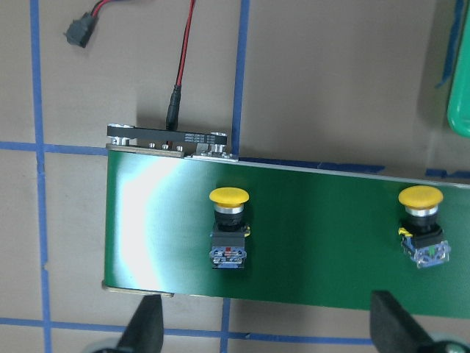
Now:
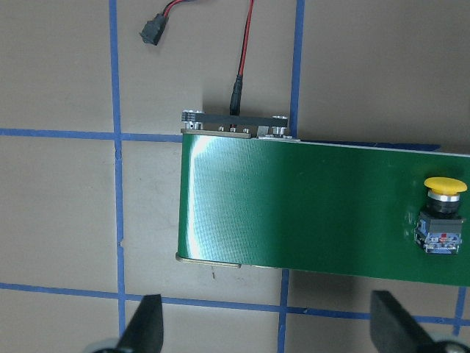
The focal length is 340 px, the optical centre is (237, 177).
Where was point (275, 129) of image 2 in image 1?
[213, 147]
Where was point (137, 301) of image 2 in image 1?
[66, 329]
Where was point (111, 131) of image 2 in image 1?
[33, 141]
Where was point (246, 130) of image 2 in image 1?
[179, 148]
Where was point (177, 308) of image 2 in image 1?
[109, 336]
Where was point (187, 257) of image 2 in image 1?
[115, 285]
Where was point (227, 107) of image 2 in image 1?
[163, 120]
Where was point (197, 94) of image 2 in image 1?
[131, 104]
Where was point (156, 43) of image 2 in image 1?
[83, 46]
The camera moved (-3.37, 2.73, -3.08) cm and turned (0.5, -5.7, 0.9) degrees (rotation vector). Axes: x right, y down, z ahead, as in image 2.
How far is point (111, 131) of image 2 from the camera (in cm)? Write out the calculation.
In image 1: (33, 141)
Lens distortion: small
Without the rotation = (33, 141) rotated by (-0.5, 5.7, -0.9) degrees = (76, 149)
Disparity in x = 76 − 111 = -35 px
Pixels from centre = 76 − 237 = -161 px
Depth = (focal length × move right − pixels from centre × move ahead) ÷ disparity = (340 × (-3.37) − (-161) × (-3.08)) ÷ (-35) = (-1145.8 − 495.88) ÷ (-35) = -1641.68 ÷ (-35) = 46.9 cm
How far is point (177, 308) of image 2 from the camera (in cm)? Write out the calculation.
In image 1: (109, 336)
Lens distortion: small
Without the rotation = (109, 336) rotated by (-0.5, 5.7, -0.9) degrees = (148, 336)
Disparity in x = 148 − 177 = -29 px
Pixels from centre = 148 − 237 = -89 px
Depth = (focal length × move right − pixels from centre × move ahead) ÷ disparity = (340 × (-3.37) − (-89) × (-3.08)) ÷ (-29) = (-1145.8 − 274.12) ÷ (-29) = -1419.92 ÷ (-29) = 49.0 cm
